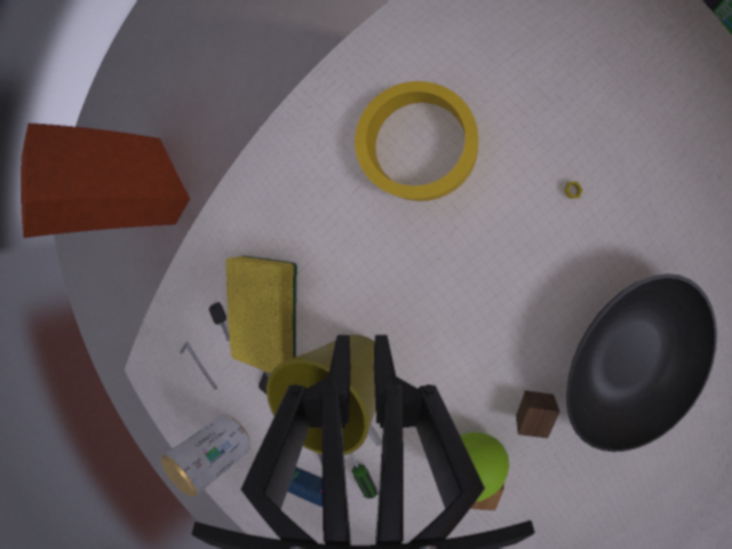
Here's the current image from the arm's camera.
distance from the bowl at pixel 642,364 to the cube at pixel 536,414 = 11.3 cm
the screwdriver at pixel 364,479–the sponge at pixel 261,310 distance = 21.9 cm
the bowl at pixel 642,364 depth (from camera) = 17.8 cm
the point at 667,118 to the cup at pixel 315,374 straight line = 40.1 cm
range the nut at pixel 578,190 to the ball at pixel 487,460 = 22.3 cm
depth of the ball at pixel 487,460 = 19.4 cm
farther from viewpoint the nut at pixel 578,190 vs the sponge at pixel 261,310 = The sponge
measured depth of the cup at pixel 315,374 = 26.0 cm
